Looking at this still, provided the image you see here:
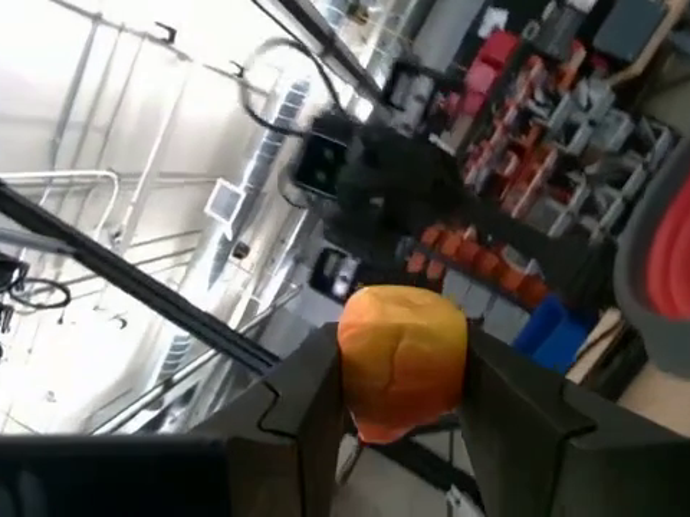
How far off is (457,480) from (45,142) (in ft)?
9.373

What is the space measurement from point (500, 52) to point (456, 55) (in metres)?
2.839

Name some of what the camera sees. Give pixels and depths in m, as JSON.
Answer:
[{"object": "orange fruit", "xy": [400, 358], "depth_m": 0.090}]

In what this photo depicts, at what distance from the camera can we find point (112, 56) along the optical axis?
108.01 inches

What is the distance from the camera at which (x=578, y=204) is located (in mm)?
2116

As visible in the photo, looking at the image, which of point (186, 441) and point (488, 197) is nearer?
point (186, 441)

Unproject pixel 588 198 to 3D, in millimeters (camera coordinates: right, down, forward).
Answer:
(1112, -272, 2099)

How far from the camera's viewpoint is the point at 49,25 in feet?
7.607

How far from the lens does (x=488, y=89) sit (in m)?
2.087

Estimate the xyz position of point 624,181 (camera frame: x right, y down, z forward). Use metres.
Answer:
(1.221, -0.335, 2.003)

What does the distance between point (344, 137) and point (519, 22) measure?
15.679 feet

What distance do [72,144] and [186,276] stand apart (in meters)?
1.975

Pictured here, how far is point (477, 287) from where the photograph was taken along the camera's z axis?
2.725 metres

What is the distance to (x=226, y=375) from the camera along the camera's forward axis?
531.6 cm

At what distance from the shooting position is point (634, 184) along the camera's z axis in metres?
1.971

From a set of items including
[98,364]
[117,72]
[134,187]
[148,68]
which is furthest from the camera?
[98,364]

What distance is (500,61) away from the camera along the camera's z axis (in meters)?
2.060

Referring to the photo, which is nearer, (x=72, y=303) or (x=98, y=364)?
(x=72, y=303)
